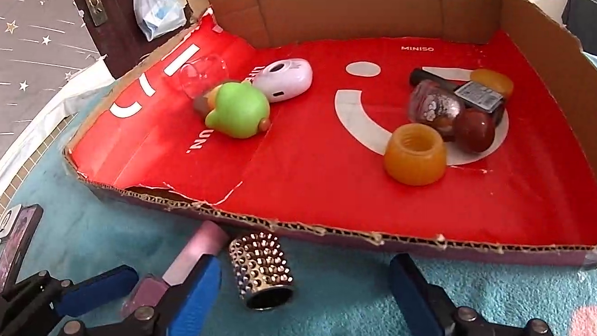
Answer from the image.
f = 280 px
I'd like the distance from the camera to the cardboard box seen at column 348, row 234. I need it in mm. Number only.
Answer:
91
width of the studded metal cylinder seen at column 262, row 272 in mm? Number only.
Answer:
24
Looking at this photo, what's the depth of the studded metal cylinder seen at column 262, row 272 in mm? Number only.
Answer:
110
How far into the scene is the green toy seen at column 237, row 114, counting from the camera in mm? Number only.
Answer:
182
